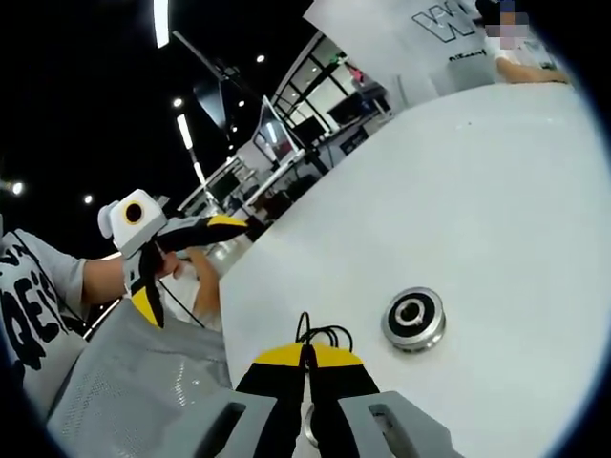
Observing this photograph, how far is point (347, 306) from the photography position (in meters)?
0.17

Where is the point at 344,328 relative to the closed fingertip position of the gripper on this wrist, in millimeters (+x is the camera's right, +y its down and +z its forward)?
(26, 10, 28)

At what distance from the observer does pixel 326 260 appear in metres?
0.25

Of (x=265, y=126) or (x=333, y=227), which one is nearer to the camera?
(x=333, y=227)

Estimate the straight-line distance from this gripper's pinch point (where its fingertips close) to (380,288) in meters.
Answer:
0.07

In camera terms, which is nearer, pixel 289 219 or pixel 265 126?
pixel 289 219

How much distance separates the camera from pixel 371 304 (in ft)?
0.51

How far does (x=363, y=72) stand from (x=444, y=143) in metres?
1.94

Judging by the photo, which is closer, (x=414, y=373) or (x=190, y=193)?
(x=414, y=373)

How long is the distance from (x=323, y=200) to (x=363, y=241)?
225 millimetres

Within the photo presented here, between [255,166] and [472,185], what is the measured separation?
358.0 cm

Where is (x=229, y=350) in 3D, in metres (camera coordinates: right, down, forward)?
(-0.108, 0.151, 0.235)

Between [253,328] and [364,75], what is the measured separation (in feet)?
7.31

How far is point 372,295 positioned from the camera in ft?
0.53

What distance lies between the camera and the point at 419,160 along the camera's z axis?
271 mm

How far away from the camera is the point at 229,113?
21.93 inches

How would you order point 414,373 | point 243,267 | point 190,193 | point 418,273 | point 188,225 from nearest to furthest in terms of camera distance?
point 414,373
point 418,273
point 188,225
point 243,267
point 190,193

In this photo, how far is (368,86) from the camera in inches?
59.10

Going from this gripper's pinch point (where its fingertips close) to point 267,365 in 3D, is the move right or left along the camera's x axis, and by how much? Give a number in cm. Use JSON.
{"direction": "left", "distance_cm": 2.1}

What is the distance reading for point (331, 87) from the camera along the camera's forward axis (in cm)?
220.9

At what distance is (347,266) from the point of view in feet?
0.70

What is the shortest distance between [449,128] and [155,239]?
0.52 metres

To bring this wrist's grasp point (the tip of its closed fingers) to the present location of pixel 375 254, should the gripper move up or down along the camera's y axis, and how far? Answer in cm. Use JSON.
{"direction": "up", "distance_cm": 4.9}

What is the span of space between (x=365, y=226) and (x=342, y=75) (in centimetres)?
277.6

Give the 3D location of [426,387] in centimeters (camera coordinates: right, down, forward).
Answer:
(6.8, 8.4, 7.7)

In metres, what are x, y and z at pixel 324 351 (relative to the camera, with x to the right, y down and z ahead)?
(0.008, 0.053, 0.086)

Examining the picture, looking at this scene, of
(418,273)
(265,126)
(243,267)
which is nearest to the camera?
(418,273)
